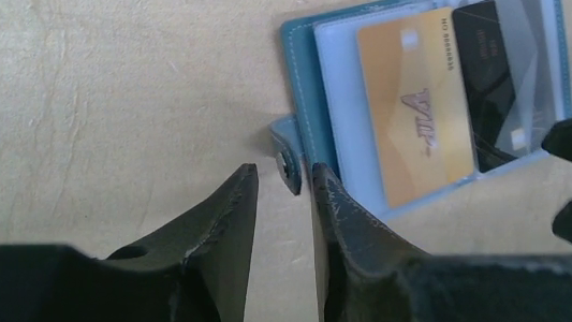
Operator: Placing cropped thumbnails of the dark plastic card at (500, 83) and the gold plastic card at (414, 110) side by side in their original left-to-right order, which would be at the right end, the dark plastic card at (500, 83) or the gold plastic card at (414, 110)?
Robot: The dark plastic card.
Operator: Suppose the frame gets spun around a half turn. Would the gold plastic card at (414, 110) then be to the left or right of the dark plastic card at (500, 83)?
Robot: Right.
